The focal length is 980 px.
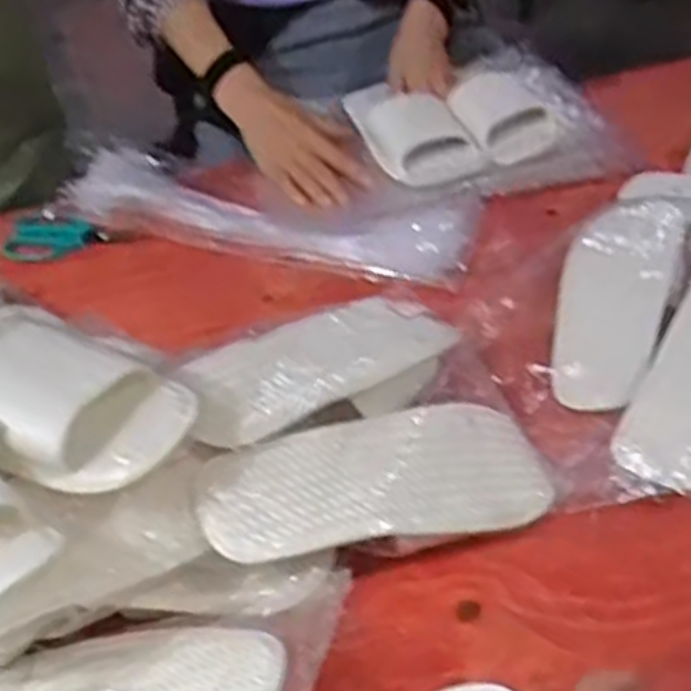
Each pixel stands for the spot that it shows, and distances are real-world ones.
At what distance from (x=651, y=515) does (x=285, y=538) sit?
275 millimetres

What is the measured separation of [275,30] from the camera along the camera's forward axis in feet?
4.47

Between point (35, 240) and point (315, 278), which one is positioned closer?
point (315, 278)

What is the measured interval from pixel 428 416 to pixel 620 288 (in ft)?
0.79

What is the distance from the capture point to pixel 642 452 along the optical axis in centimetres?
72.5

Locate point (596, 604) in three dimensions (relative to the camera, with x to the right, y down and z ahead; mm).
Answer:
(176, 181, 662)

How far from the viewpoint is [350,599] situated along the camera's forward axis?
26.40 inches

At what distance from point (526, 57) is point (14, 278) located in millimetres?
712

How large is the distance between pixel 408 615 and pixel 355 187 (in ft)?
1.90

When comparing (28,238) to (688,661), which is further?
(28,238)

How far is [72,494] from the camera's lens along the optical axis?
2.000 feet

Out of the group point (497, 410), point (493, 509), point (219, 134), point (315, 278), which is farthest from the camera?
point (219, 134)

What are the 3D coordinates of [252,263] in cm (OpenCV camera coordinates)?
(-9.4, -8.0, 101.8)

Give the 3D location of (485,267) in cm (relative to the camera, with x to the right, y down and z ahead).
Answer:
(14.6, -7.8, 103.2)

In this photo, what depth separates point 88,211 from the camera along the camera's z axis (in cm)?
109.8

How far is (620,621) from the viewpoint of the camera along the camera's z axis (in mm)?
649

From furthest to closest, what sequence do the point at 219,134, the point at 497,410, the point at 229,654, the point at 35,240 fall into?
the point at 219,134, the point at 35,240, the point at 497,410, the point at 229,654

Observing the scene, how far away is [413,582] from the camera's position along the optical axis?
683mm

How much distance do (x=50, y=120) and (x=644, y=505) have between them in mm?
936

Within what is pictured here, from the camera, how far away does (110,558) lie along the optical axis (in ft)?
1.98

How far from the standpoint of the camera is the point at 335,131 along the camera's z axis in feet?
3.86

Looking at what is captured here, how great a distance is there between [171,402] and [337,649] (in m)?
0.20
